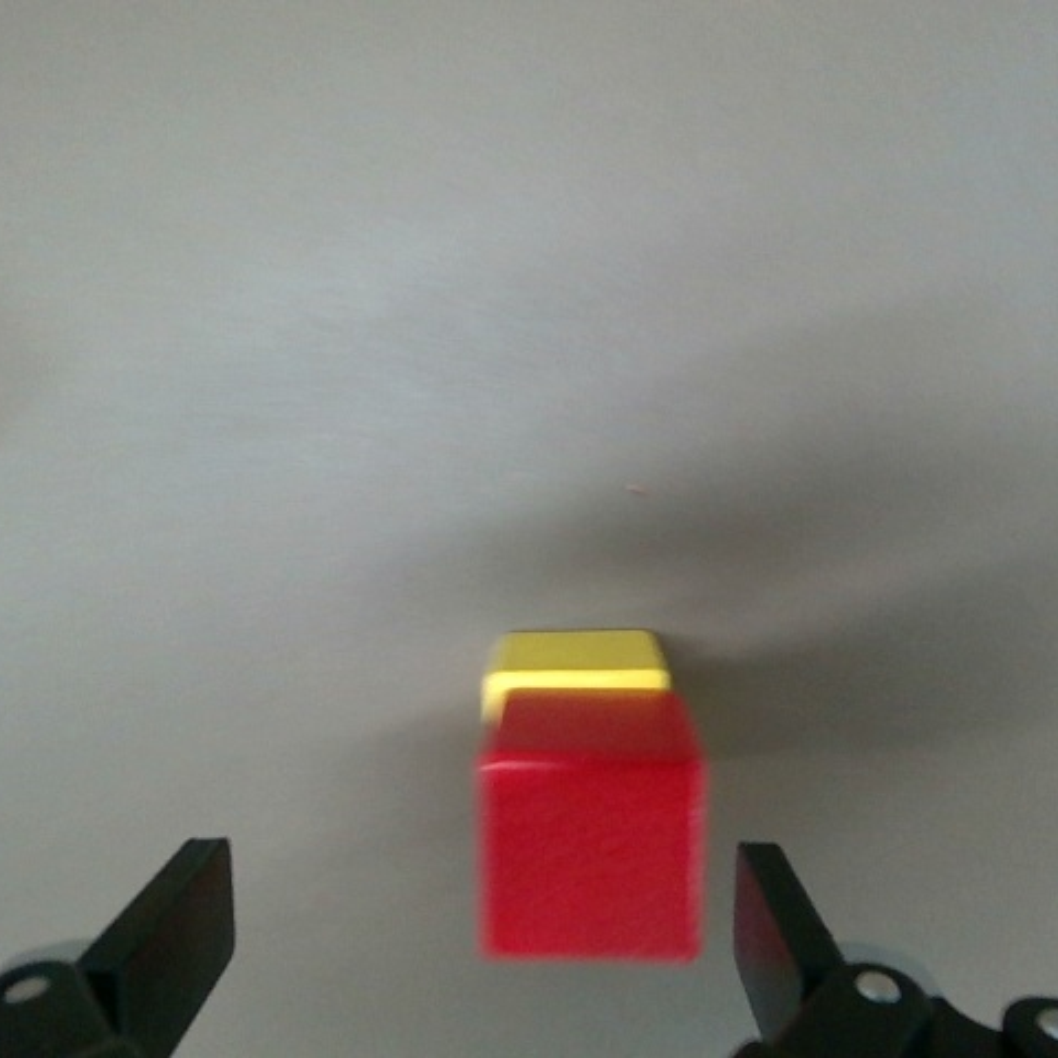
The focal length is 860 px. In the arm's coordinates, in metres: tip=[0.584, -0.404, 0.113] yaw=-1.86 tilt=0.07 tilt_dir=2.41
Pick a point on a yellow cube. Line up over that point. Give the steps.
Yellow cube: pixel (600, 660)
Where the gripper would land: (495, 814)
Error right in the image: about 0.026 m
Error up in the image: about 0.012 m
Image right, in the arm's axes = (cos(yaw), sin(yaw)) = (cos(-1.86), sin(-1.86)) = (-0.285, -0.958)
Image up, in the arm's axes = (-sin(yaw), cos(yaw)) = (0.958, -0.285)
Move = error right * image right + error up * image up = 0.026 * (-0.285, -0.958) + 0.012 * (0.958, -0.285) = (0.004, -0.028) m
Target = tip + move = (0.584, -0.404) + (0.004, -0.028) = (0.588, -0.432) m
Length of the move = sqrt(0.004^2 + (-0.028)^2) = 0.028 m
Lined up before the move (within 0.02 m)? 0.028 >= 0.02, so no
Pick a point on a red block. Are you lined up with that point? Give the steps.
Red block: pixel (589, 772)
Where the gripper would land: (495, 814)
Error right in the image: about 0.021 m
Error up in the image: about 0.010 m
Image right, in the arm's axes = (cos(yaw), sin(yaw)) = (cos(-1.86), sin(-1.86)) = (-0.285, -0.958)
Image up, in the arm's axes = (-sin(yaw), cos(yaw)) = (0.958, -0.285)
Move = error right * image right + error up * image up = 0.021 * (-0.285, -0.958) + 0.010 * (0.958, -0.285) = (0.004, -0.023) m
Target = tip + move = (0.584, -0.404) + (0.004, -0.023) = (0.588, -0.427) m
Length of the move = sqrt(0.004^2 + (-0.023)^2) = 0.023 m
Lined up (within 0.02 m)? 0.023 >= 0.02, so no
